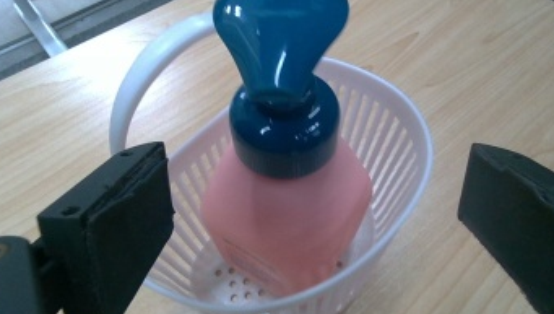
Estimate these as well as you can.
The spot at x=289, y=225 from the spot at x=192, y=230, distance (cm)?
~8.1 centimeters
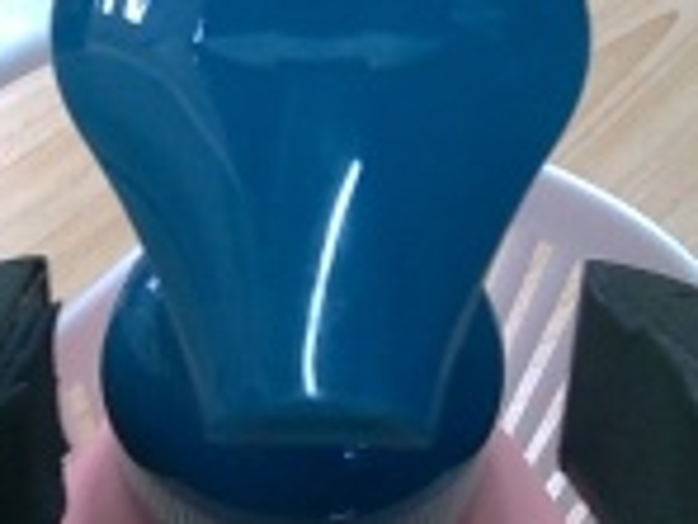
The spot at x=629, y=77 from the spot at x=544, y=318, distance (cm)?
~16.8 centimeters
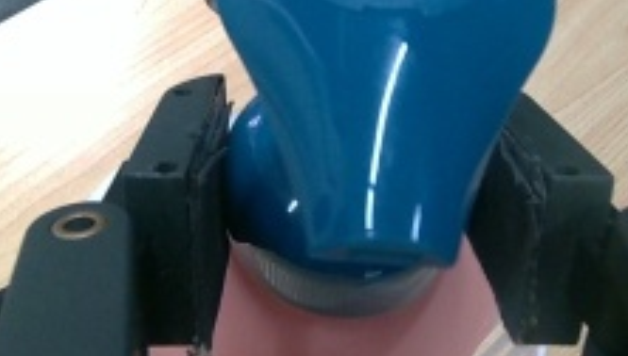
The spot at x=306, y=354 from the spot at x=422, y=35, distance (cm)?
~6.1 centimeters
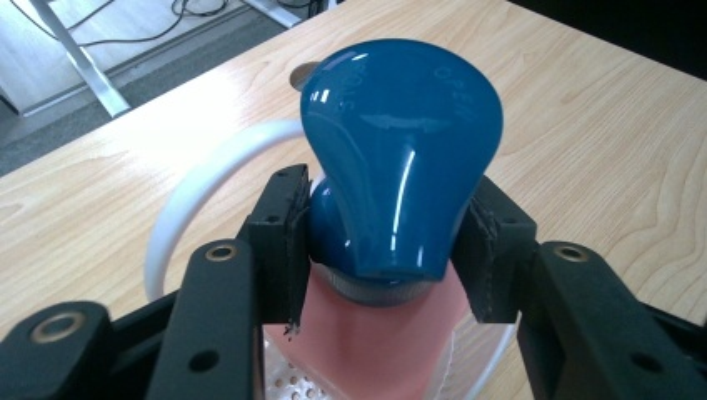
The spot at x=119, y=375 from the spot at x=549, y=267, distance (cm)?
~8.0 centimeters
